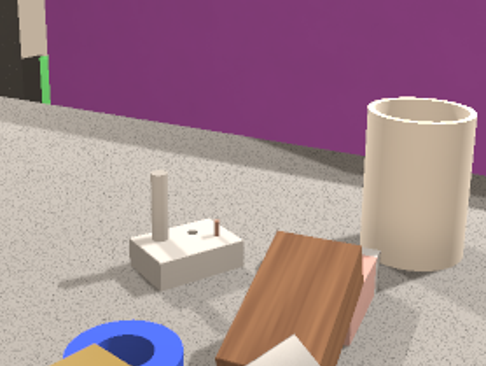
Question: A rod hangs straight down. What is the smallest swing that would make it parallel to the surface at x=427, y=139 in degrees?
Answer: 0

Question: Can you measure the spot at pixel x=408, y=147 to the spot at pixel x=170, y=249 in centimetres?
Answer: 17.6

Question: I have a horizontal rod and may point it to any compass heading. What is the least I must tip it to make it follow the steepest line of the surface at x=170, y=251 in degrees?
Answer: 2

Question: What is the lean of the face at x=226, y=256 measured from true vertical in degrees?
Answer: 1

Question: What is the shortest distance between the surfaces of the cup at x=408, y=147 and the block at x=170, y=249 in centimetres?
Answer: 9.3

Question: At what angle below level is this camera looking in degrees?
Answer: 20

